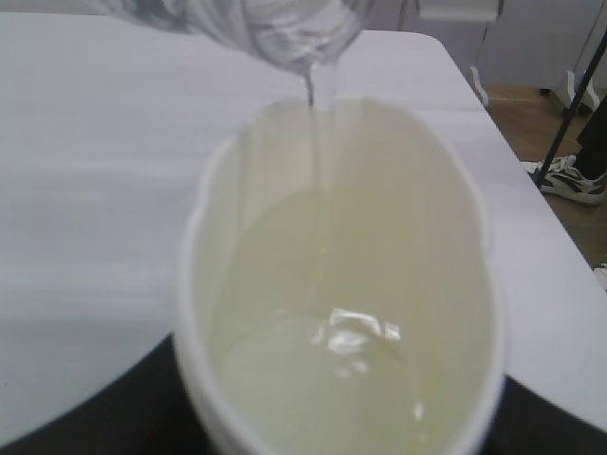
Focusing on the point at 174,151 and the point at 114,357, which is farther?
the point at 174,151

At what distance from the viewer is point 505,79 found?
199.1 cm

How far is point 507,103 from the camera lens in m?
2.060

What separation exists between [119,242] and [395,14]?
1.529 meters

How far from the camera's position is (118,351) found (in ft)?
0.608

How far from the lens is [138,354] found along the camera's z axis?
184 mm

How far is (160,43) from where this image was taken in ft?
1.372

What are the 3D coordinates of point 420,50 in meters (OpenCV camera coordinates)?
(0.110, -0.152, 0.443)

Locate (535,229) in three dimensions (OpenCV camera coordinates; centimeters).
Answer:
(12.6, 1.0, 25.6)

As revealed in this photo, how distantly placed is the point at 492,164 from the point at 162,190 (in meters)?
0.206

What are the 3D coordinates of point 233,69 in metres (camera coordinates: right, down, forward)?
(-0.058, -0.118, 0.388)

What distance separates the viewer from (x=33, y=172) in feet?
0.878

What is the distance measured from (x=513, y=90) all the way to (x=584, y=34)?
32.4 centimetres

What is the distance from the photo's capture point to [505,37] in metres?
1.863

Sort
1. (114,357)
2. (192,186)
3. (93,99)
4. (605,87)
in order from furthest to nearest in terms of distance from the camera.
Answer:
(605,87) > (93,99) > (192,186) > (114,357)

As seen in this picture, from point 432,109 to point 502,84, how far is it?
1861 mm

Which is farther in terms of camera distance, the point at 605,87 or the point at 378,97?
the point at 605,87

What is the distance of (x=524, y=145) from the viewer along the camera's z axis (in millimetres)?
1795

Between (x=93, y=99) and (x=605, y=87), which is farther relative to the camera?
(x=605, y=87)

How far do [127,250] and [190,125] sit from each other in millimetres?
119

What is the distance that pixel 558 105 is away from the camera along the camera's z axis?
6.797ft

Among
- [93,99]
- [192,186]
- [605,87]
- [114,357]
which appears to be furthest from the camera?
[605,87]

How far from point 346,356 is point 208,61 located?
0.299 meters
